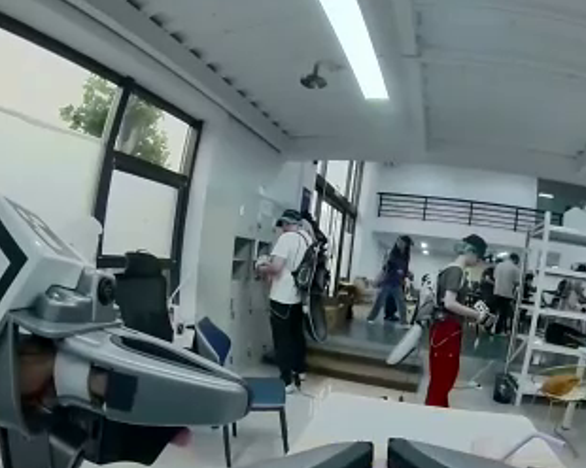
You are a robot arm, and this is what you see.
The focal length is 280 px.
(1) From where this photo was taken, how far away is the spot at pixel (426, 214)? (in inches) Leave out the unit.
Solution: 172.1
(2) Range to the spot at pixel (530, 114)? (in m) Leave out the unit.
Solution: 2.073
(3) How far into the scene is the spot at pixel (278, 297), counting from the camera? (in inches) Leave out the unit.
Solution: 102.3
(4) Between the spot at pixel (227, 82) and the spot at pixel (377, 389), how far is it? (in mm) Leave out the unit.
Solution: 3388
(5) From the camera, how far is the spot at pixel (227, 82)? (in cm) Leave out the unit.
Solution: 294.2
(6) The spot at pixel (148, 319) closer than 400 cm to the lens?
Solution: Yes
